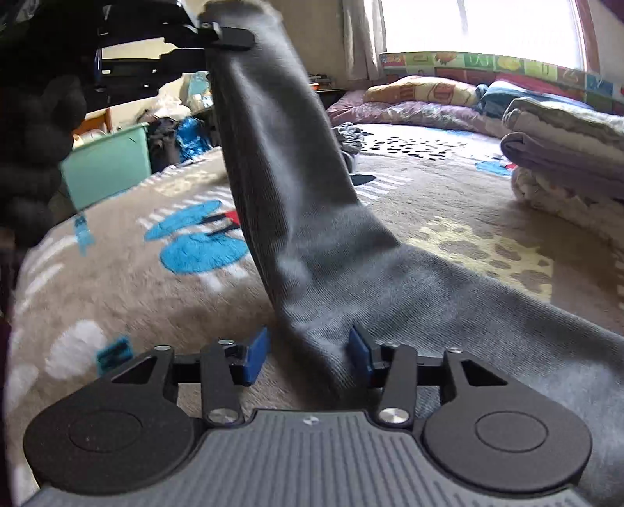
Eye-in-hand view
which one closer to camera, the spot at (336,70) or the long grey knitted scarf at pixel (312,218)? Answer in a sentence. Of the spot at (336,70) and the long grey knitted scarf at pixel (312,218), nearest the camera position is the long grey knitted scarf at pixel (312,218).
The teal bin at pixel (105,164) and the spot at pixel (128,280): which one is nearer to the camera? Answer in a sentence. Of the two, the teal bin at pixel (105,164) and the spot at pixel (128,280), the one nearest the camera is the spot at pixel (128,280).
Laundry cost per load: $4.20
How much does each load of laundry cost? $4.20
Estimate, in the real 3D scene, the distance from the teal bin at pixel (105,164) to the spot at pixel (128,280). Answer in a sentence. The distance from the teal bin at pixel (105,164) to the spot at pixel (128,280) is 1130 millimeters.
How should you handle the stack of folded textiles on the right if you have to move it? Support it from underneath and keep it level
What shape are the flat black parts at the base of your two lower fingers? Round, like discs
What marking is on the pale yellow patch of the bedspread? Darker, irregular spots
